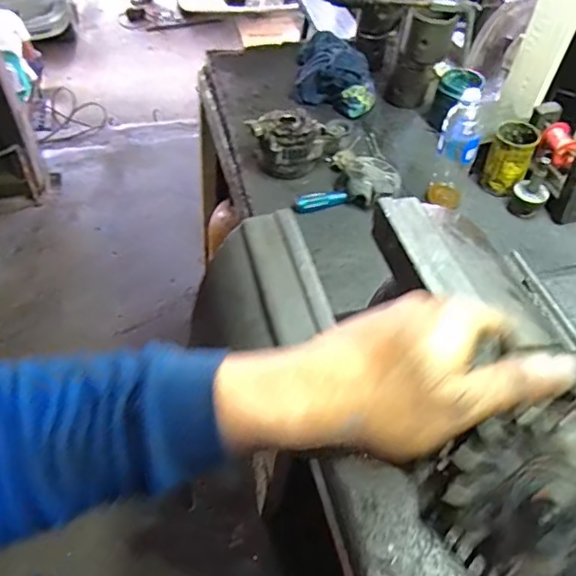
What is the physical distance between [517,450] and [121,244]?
1.979 meters

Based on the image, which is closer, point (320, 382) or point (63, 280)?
point (320, 382)

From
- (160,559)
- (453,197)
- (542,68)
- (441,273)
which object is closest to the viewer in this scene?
(441,273)

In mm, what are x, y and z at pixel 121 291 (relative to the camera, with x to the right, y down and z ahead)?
(-589, 11, 1863)

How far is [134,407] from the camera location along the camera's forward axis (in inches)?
9.77

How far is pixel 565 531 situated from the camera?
215 millimetres

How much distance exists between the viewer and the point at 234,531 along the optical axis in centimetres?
137.0

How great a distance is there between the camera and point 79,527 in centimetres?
130.7

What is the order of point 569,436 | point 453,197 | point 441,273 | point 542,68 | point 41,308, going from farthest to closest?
point 41,308, point 542,68, point 453,197, point 441,273, point 569,436

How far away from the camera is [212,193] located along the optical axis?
4.888 ft

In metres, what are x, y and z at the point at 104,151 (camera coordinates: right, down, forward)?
(-0.808, -0.603, 2.315)

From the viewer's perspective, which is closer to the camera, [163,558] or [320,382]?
[320,382]

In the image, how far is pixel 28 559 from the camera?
1225mm

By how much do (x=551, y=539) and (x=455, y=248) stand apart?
33.0 centimetres

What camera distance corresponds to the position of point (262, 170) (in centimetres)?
99.4

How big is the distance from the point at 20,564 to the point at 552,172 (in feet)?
4.609

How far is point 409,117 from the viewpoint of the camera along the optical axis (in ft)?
3.829

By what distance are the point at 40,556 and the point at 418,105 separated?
1357mm

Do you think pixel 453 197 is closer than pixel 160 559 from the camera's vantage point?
Yes

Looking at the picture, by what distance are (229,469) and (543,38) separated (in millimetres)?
1286

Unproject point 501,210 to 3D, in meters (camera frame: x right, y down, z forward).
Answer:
(0.391, -0.142, 0.962)

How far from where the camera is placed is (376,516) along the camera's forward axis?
0.593m

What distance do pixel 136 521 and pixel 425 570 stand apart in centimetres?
98.0
